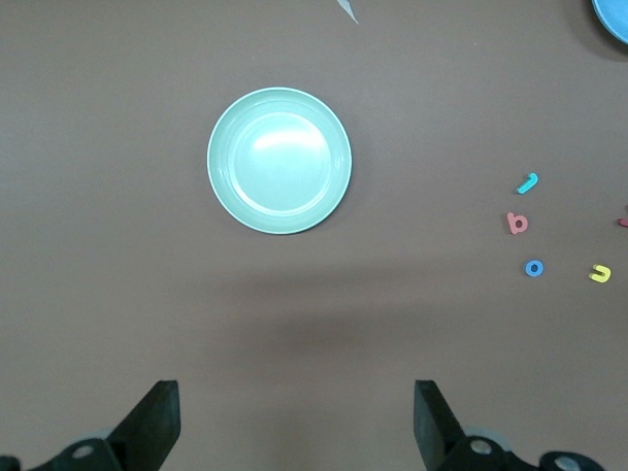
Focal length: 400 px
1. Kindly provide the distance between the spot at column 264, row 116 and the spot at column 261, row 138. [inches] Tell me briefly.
1.2 inches
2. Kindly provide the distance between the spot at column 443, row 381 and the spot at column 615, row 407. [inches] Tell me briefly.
10.5 inches
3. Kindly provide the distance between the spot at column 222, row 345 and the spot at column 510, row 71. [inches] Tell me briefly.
22.5 inches
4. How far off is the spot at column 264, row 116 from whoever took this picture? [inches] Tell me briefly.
That's 21.9 inches.
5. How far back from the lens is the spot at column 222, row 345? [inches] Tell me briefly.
The camera is 24.0 inches from the spot at column 222, row 345.
